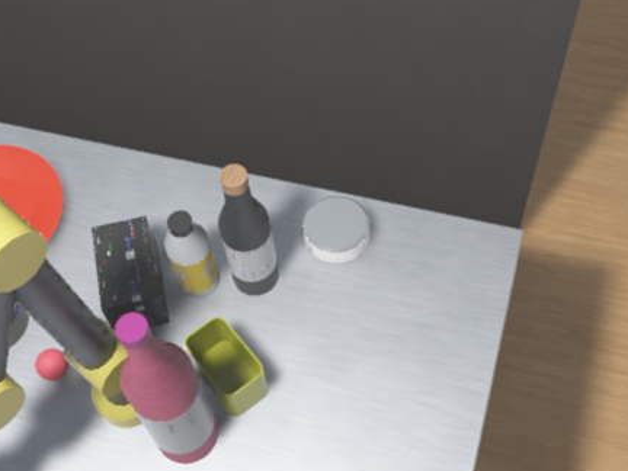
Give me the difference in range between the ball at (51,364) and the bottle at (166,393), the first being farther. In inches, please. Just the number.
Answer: 8
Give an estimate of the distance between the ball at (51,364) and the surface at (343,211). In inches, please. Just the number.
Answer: 16
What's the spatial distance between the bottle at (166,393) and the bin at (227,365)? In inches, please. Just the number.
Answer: 9
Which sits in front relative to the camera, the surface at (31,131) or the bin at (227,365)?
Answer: bin at (227,365)
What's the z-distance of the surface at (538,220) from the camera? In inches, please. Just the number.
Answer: 77
